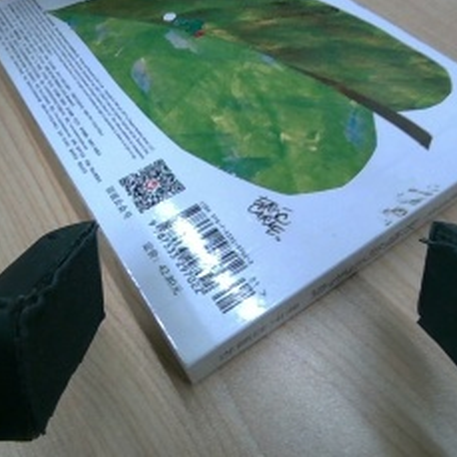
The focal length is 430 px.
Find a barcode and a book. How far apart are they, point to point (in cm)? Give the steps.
Barcode: at (202, 250), depth ≈ 11.2 cm
Book: at (268, 132), depth ≈ 13.2 cm
Gap in the image plane ≈ 3.9 cm
Depth gap = 13.2 - 11.2 = 2.0 cm
Straight-line distance = √(gap in the image plane² + depth gap²) = √(3.9² + 2.0²) = 4.4 cm
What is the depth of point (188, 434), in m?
0.102
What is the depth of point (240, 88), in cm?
14.4
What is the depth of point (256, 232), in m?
0.114
